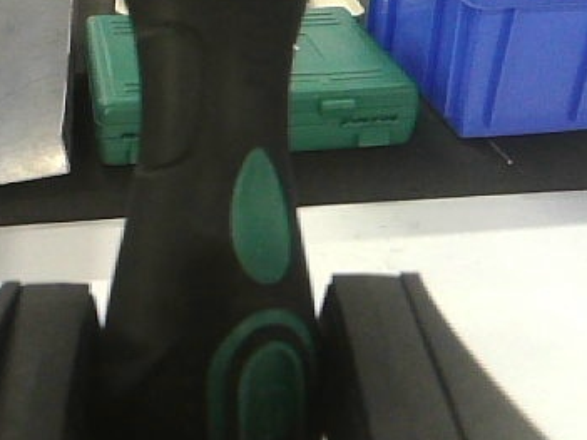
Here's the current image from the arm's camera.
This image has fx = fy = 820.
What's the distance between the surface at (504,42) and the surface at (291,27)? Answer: around 80.0 centimeters
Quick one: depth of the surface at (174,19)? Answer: around 10.1 centimeters
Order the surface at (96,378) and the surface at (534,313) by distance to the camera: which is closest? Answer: the surface at (96,378)
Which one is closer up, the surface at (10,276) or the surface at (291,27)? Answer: the surface at (291,27)
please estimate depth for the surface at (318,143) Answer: around 87.6 centimeters
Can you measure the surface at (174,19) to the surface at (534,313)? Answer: around 69.6 centimeters
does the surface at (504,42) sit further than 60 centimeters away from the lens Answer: yes
